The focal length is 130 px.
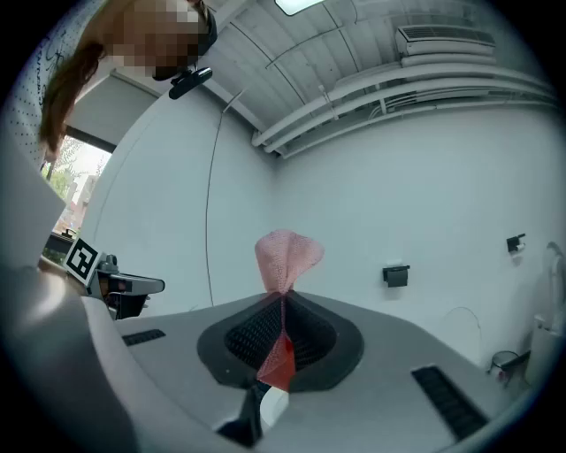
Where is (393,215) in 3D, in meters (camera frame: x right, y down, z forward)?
(0.850, -0.081, 0.860)

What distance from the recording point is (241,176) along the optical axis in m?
1.208

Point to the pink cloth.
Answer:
[285,256]

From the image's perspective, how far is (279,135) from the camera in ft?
4.598

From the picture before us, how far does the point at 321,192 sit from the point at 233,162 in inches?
35.32

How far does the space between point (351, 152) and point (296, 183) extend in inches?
26.41

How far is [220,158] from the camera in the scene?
3.345ft

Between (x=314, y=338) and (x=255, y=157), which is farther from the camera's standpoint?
(x=255, y=157)

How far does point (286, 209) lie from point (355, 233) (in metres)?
0.770

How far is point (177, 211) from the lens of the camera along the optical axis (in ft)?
2.323

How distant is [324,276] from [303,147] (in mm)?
1405

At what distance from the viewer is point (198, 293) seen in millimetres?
729

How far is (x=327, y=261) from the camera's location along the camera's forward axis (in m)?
1.114

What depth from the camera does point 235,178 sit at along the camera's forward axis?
1138 mm

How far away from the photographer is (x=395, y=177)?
2.893 feet

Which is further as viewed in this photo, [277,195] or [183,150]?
[277,195]

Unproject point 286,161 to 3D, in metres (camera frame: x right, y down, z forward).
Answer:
(0.043, -0.850, 1.658)

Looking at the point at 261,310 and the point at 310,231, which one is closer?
the point at 261,310
